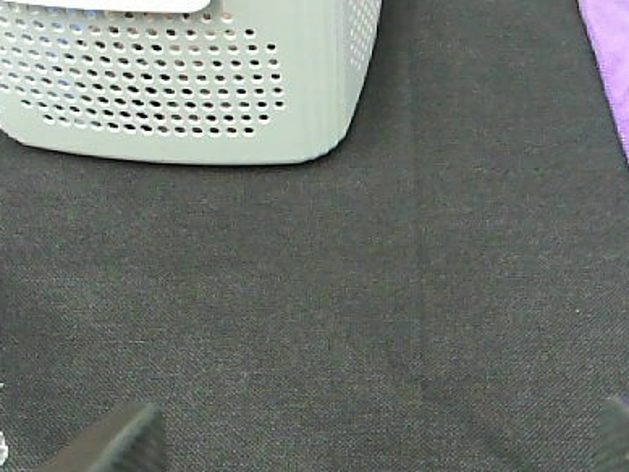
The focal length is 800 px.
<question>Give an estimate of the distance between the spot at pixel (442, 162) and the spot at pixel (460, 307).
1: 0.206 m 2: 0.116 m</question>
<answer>2</answer>
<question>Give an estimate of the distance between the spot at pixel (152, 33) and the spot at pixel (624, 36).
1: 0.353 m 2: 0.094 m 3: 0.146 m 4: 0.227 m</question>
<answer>1</answer>
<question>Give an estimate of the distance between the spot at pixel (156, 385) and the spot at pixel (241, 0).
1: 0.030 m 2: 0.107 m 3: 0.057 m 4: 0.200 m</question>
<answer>4</answer>
